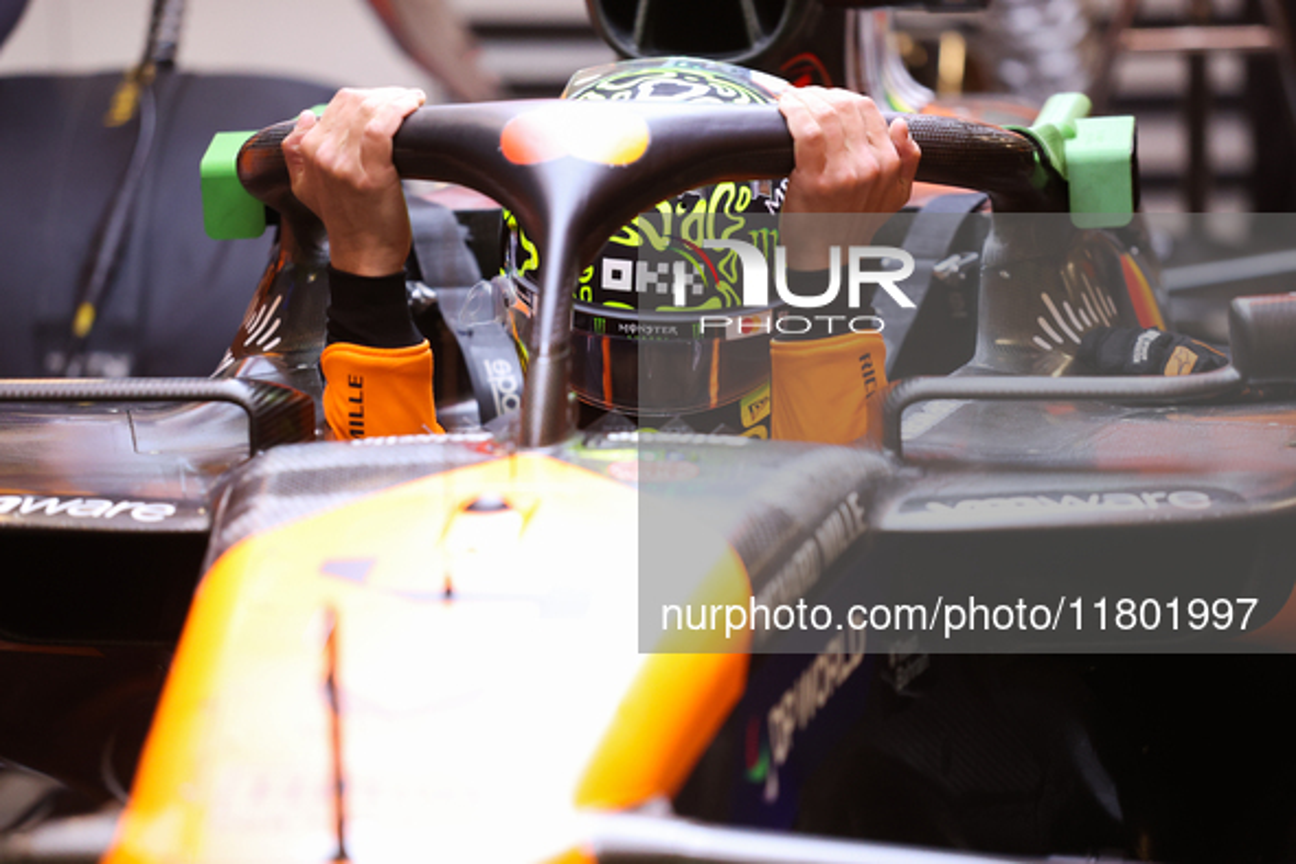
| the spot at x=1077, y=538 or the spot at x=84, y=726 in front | The spot at x=1077, y=538 |
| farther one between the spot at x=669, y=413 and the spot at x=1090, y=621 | The spot at x=669, y=413 |
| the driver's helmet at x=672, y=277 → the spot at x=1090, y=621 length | 0.41 m |
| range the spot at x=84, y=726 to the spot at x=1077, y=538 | 0.69 m |
